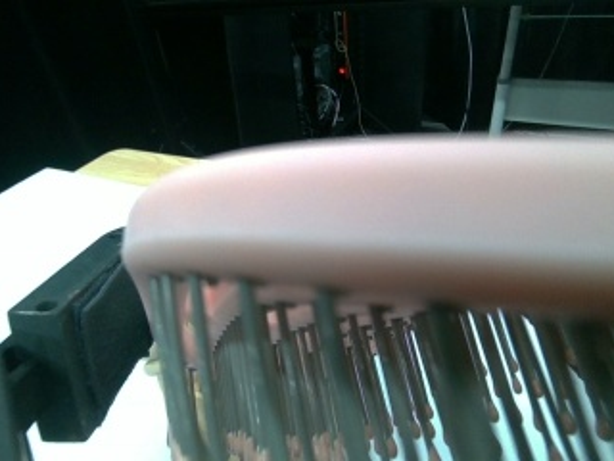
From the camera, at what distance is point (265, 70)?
1340mm

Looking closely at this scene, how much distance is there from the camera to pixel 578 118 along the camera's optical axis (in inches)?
53.30

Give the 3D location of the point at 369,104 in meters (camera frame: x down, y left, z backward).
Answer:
(-0.557, -0.277, -1.845)

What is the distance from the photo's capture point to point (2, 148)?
1.040 metres

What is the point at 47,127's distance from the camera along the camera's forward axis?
113.9 centimetres

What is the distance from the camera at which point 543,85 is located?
1372mm

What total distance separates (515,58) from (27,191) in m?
1.449

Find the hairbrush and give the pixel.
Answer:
[440,210]

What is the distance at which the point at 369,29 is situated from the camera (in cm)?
167.8

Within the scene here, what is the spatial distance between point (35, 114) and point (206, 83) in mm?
489

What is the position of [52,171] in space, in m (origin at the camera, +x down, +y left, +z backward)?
(-0.069, 0.301, -0.494)

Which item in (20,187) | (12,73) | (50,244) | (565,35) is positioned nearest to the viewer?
(50,244)

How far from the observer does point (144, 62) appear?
1.335 m

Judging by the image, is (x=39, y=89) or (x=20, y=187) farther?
(x=39, y=89)

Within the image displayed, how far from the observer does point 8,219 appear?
1.355ft

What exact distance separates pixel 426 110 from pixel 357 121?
1.411 feet

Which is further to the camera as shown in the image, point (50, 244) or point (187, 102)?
point (187, 102)

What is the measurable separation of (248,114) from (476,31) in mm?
802
